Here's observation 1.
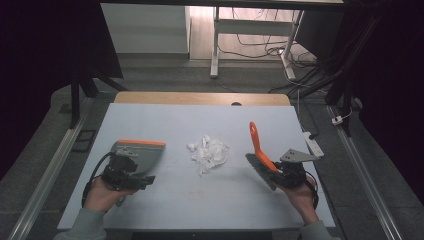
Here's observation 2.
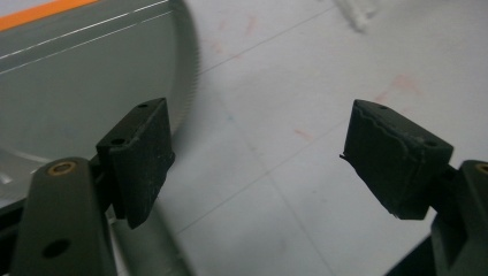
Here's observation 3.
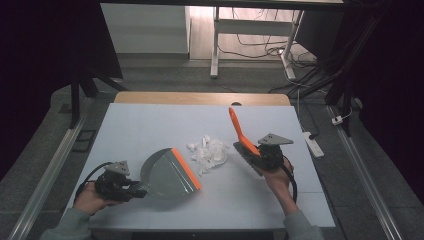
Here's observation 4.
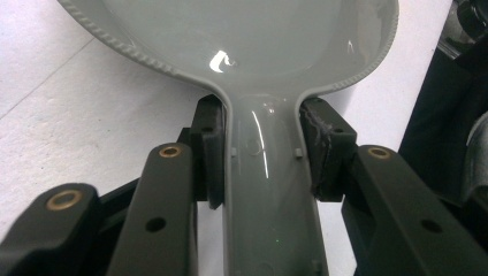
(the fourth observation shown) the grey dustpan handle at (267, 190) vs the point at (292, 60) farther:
the point at (292, 60)
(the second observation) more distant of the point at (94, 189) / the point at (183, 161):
the point at (183, 161)
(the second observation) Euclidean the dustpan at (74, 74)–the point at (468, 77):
337 millimeters
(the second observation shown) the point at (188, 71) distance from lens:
193 millimeters
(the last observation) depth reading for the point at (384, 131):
174 millimeters
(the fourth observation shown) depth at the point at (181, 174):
68 millimeters
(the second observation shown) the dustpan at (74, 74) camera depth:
181 millimeters
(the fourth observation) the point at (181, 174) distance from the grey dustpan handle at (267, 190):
34 millimeters
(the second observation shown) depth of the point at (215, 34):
204 millimeters
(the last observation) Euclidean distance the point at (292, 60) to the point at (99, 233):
131 millimeters
